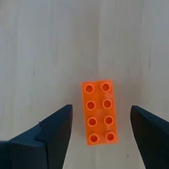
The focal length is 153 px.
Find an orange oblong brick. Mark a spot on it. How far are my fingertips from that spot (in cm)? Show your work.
Where the fingertips would meet: pixel (102, 112), depth ≈ 11.0 cm
Orange oblong brick: pixel (99, 111), depth ≈ 15.1 cm
Forward = object depth − fingertip depth = 15.1 − 11.0 = 4.1 cm
Right of the fingertips ≈ 0.1 cm
Down from the fingertips ≈ 0.6 cm
Straight-line distance = √(forward² + right² + down²) = √(4.1² + 0.1² + 0.6²) = 4.1 cm
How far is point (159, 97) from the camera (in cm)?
17.0
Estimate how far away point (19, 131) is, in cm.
16.9
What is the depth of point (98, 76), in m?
0.170
